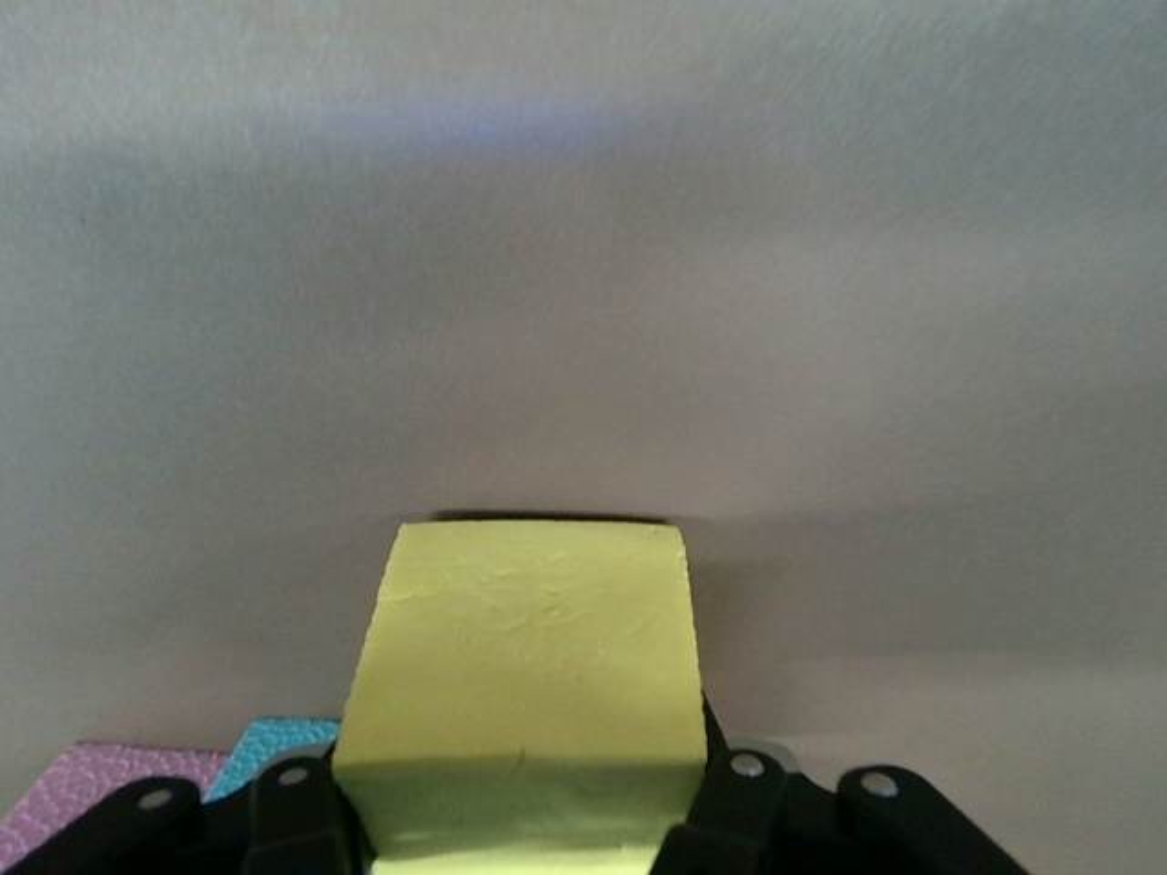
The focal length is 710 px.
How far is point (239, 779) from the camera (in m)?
0.186
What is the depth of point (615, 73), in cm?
12.2
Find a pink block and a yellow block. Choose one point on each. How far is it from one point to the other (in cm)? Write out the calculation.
Pink block: pixel (86, 773), depth ≈ 20.3 cm
Yellow block: pixel (524, 728), depth ≈ 11.2 cm
Gap across the image ≈ 14.4 cm
Depth gap = 20.3 − 11.2 = 9.1 cm
Total distance = √(gap across the image² + depth gap²) = √(14.4² + 9.1²) = 17.0 cm
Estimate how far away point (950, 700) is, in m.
0.181
